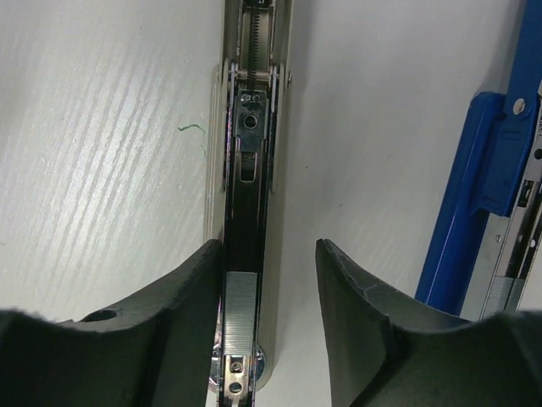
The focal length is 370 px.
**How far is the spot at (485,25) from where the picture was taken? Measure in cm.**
The spot at (485,25) sits 14.9 cm from the camera.

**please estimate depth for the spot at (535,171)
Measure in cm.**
The depth of the spot at (535,171) is 13.5 cm.

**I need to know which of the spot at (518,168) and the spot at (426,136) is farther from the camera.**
Of the pair the spot at (518,168) and the spot at (426,136), the one farther out is the spot at (426,136).

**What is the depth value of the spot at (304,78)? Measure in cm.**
Seen from the camera, the spot at (304,78) lies at a depth of 15.0 cm.

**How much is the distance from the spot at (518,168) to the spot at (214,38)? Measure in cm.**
The segment joining the spot at (518,168) and the spot at (214,38) has a length of 12.6 cm.

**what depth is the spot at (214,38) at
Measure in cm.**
The spot at (214,38) is at a depth of 14.4 cm.

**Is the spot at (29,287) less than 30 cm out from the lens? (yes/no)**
yes

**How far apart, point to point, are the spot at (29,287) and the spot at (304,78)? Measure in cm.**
The real-world distance between the spot at (29,287) and the spot at (304,78) is approximately 15.2 cm.

